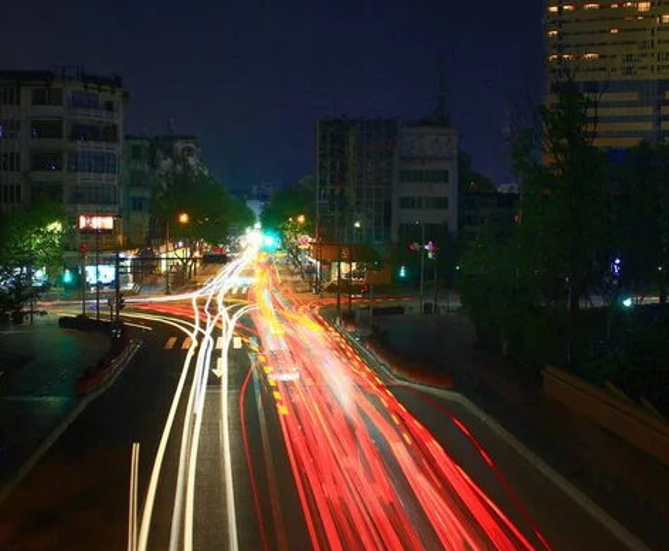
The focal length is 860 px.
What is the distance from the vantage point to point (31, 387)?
27.0m

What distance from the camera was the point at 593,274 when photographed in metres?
29.0

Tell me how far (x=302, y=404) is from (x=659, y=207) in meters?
23.3

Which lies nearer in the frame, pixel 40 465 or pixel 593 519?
pixel 593 519

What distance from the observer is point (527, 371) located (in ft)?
97.7

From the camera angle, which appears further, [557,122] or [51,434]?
[557,122]

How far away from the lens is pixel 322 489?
15.2 metres

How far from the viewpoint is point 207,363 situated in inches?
1281

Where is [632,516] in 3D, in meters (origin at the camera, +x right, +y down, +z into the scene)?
(4.81, 3.88, 13.82)

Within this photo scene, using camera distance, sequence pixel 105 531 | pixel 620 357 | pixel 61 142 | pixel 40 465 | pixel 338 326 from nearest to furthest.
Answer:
pixel 105 531
pixel 40 465
pixel 620 357
pixel 338 326
pixel 61 142

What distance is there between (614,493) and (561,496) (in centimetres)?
93

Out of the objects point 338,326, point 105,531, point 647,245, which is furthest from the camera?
point 338,326

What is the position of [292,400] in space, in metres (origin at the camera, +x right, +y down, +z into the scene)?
(-1.19, 3.55, 24.55)

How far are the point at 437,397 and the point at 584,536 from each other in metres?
12.3

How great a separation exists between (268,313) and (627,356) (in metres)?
32.2

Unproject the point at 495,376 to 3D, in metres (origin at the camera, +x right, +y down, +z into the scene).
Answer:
(5.59, 3.50, 29.87)

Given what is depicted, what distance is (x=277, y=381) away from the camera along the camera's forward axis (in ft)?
92.2

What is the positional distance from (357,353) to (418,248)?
113ft

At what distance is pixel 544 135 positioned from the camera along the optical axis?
94.3 ft

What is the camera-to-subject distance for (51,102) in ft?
220

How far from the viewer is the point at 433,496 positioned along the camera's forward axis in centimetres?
1480

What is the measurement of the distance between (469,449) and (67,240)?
182ft

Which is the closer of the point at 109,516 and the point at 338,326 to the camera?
the point at 109,516
